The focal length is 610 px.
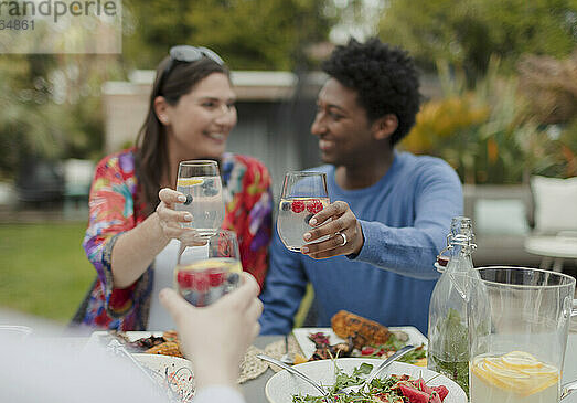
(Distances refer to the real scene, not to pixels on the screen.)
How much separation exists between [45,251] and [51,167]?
242 centimetres

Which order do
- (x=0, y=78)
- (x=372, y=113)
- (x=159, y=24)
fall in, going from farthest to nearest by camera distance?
1. (x=159, y=24)
2. (x=0, y=78)
3. (x=372, y=113)

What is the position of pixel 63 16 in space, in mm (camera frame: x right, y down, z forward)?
(-1272, -1048, 3463)

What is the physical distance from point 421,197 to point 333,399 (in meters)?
0.99

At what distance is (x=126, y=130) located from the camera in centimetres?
1058

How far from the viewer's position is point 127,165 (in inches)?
80.2

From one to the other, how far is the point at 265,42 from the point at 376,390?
53.8 ft

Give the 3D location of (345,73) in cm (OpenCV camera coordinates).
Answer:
(20, -44, 210)

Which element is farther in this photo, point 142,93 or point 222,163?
point 142,93

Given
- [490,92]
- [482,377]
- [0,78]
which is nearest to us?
[482,377]

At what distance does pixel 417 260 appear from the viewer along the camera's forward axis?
153cm

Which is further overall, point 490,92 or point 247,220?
point 490,92

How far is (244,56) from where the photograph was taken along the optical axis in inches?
677

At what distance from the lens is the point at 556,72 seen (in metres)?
9.01

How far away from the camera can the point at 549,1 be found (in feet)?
46.4

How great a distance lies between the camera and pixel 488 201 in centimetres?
610

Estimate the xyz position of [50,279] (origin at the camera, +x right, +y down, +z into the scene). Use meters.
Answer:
(-2.53, 0.83, 6.49)

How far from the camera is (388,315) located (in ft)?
6.63

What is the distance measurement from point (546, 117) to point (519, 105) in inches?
20.1

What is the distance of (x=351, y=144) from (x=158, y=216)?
2.73 ft

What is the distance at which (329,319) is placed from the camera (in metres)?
2.12

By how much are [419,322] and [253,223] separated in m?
0.66

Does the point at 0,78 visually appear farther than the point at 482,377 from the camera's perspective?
Yes
